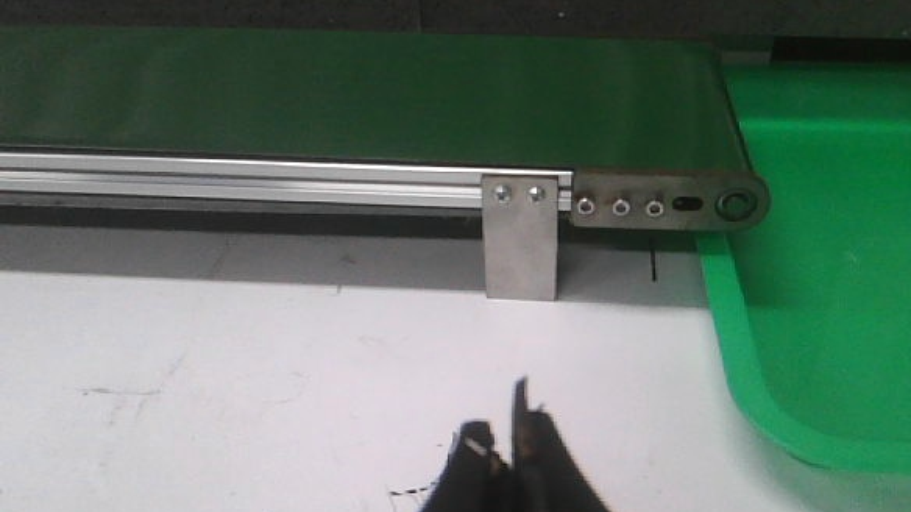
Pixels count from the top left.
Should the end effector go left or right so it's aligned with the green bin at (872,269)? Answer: Right, as far as I can tell.
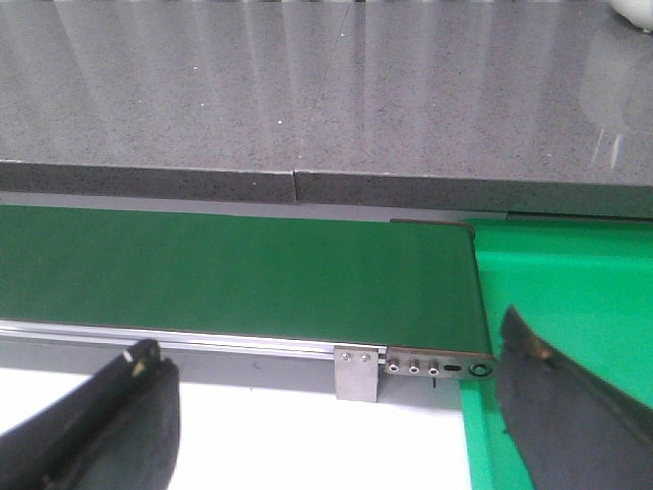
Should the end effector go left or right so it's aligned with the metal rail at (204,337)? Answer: Left, as far as I can tell.
